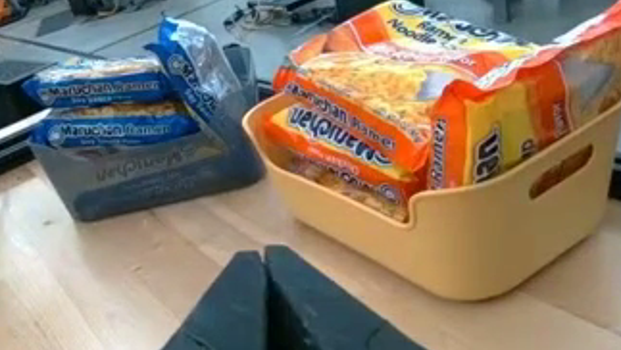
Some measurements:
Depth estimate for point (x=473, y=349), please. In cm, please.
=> 31.9 centimeters.
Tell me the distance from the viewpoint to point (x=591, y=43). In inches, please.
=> 11.8 inches, roughly.
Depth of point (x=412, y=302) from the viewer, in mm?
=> That's 355 millimeters.
